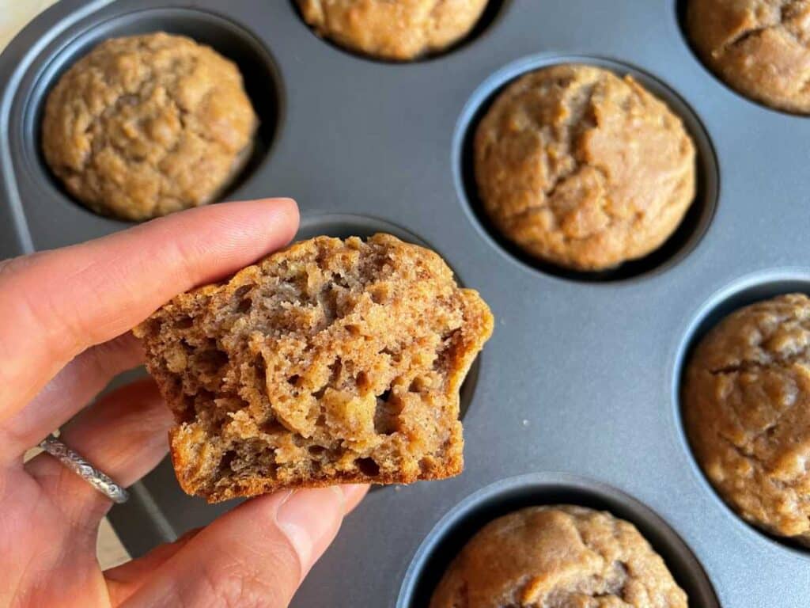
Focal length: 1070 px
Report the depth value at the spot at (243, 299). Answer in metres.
approx. 0.206 metres
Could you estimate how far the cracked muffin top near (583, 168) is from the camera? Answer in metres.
approx. 0.259 metres
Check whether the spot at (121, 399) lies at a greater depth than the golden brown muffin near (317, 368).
yes
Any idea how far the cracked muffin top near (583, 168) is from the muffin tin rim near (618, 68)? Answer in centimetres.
approx. 3.5 centimetres
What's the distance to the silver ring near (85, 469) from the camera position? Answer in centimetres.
approx. 23.4 centimetres
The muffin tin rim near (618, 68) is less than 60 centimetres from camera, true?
yes
